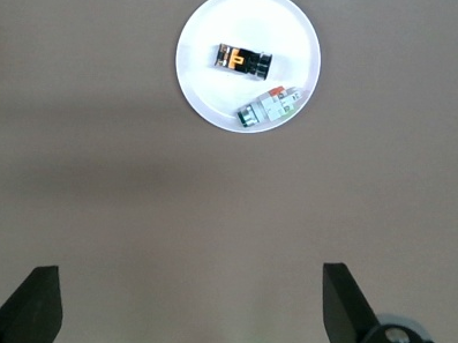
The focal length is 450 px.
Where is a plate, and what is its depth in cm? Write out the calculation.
Position in the image: (253, 19)
Endpoints: (175, 60), (320, 60)
Span in pixels = 320 - 175 = 145 px
True span: about 18.5 cm
Depth = focal length * true span / span in pixels = 450 * 18.5 / 145 = 57.4 cm
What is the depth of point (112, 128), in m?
0.600
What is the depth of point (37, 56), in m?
0.582
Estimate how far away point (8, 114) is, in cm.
59.5
